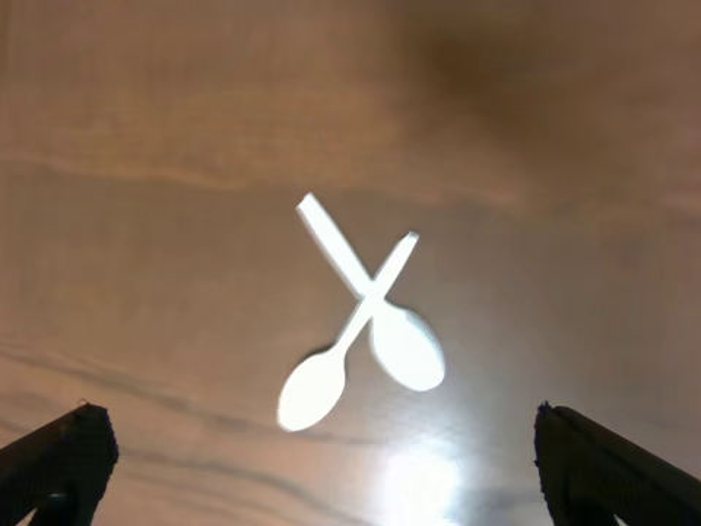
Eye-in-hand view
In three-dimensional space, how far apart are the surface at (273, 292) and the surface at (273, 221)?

approximately 5.7 cm

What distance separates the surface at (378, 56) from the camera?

approximately 35.3 cm

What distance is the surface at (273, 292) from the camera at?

approximately 37.3 cm

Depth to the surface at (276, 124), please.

approximately 37.3 cm

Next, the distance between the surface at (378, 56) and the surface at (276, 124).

approximately 9.3 cm

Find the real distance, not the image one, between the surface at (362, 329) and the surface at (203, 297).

approximately 13.7 cm

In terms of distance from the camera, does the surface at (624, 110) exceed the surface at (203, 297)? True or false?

false

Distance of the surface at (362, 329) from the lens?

approximately 35.6 cm

